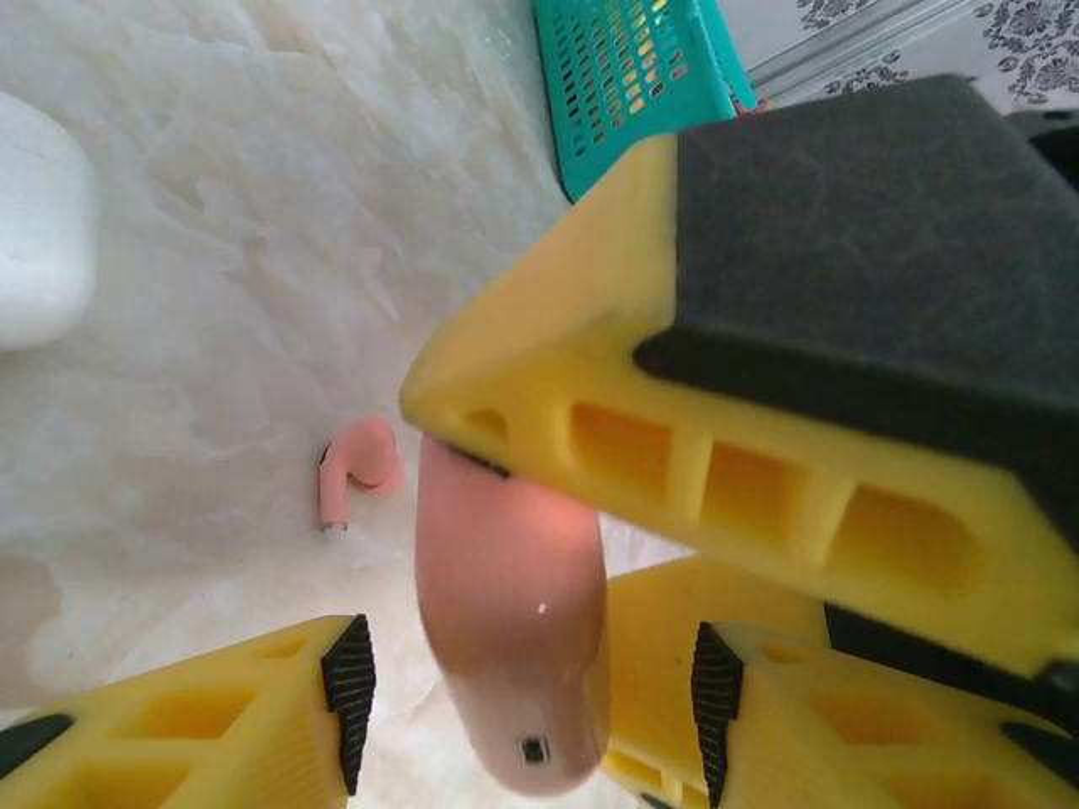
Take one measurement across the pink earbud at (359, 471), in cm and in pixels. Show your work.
Physical size ≈ 2.1 cm
Edge pixels: (318, 480), (399, 463)
Apparent size = √((399 − 318)² + (480 − 463)²) = 83 px
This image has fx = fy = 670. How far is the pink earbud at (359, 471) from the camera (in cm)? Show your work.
Distance = focal length × physical size / apparent size = 670 × 2.1 / 83 = 17.0 cm
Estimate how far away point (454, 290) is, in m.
0.252
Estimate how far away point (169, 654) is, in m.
0.123
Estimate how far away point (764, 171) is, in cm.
6.0
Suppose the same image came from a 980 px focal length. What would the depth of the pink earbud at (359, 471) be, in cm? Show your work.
Distance = focal length × physical size / apparent size = 980 × 2.1 / 83 = 24.8 cm
